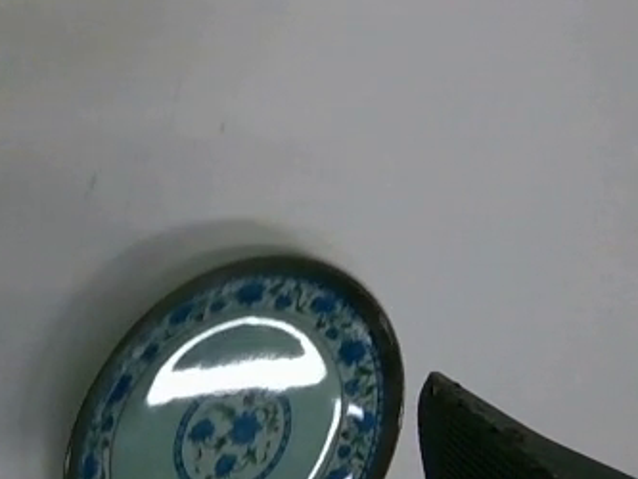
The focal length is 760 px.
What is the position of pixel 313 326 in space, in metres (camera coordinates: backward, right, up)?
(-0.300, -0.003, -0.035)

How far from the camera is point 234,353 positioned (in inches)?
11.02

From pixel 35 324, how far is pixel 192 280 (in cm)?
5.4

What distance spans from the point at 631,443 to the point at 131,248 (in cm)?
36.8

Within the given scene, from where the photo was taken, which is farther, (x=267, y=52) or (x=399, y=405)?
(x=399, y=405)

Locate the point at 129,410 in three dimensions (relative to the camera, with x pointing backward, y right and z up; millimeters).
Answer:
(-257, -67, -60)

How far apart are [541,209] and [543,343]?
7.3 cm

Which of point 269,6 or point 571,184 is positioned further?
point 571,184

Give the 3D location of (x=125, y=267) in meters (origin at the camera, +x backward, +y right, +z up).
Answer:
(-0.250, -0.066, -0.009)

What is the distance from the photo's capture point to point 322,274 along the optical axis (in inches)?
11.31

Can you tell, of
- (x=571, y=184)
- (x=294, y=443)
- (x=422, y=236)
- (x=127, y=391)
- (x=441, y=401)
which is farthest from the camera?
(x=571, y=184)

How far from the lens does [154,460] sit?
26.8 cm

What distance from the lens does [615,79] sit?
1.275ft

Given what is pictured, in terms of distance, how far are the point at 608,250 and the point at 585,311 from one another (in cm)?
3.4

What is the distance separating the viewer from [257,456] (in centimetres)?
29.8

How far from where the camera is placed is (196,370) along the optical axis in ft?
0.890

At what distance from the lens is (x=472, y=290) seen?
14.14 inches

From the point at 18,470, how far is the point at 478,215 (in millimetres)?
222

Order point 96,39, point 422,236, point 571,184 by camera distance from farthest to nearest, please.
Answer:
point 571,184
point 422,236
point 96,39

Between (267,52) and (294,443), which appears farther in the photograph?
(294,443)

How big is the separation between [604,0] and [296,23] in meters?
0.173

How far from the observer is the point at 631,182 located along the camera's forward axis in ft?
1.366

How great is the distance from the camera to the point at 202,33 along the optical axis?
250 millimetres
